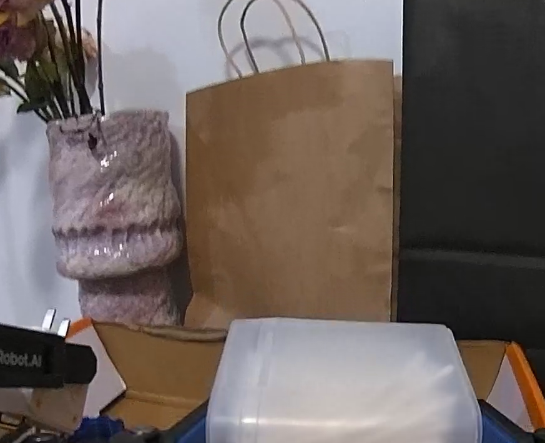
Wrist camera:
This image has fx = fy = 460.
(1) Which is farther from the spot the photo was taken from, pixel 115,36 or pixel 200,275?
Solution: Probably pixel 115,36.
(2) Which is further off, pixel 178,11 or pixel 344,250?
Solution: Pixel 178,11 is further.
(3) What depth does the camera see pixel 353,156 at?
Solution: 34.5 cm or so.
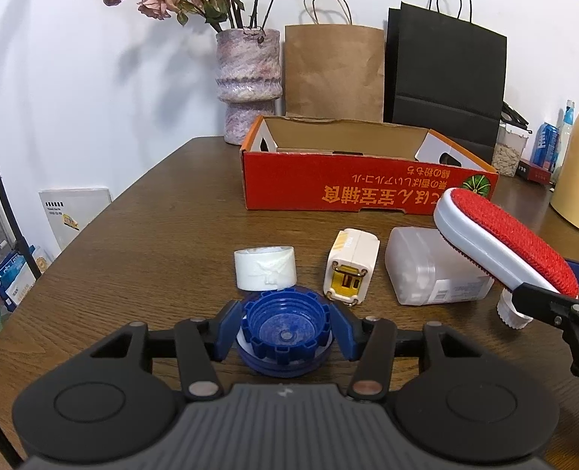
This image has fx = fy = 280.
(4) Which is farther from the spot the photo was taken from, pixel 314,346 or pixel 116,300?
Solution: Probably pixel 116,300.
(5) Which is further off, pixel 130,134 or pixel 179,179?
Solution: Pixel 130,134 is further.
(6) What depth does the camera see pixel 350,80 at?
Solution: 48.1 cm or so.
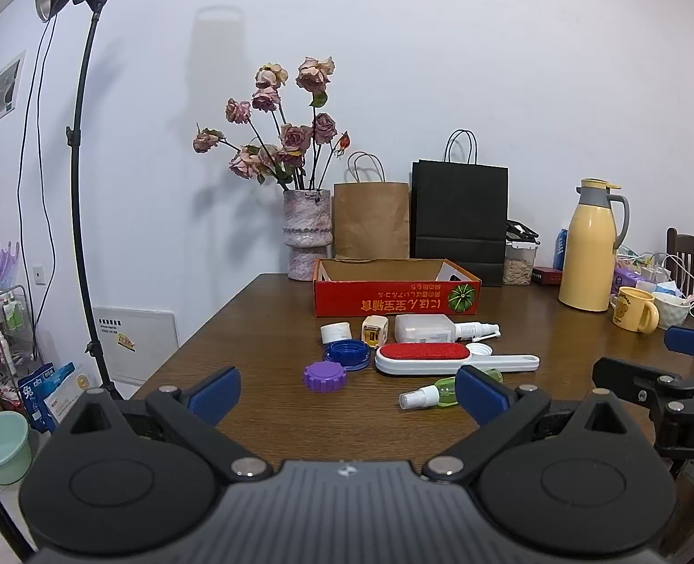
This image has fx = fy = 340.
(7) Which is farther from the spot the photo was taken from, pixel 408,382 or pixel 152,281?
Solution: Probably pixel 152,281.
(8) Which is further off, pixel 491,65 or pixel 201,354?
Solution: Pixel 491,65 is further.
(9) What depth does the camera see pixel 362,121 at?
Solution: 88.0 cm or so.
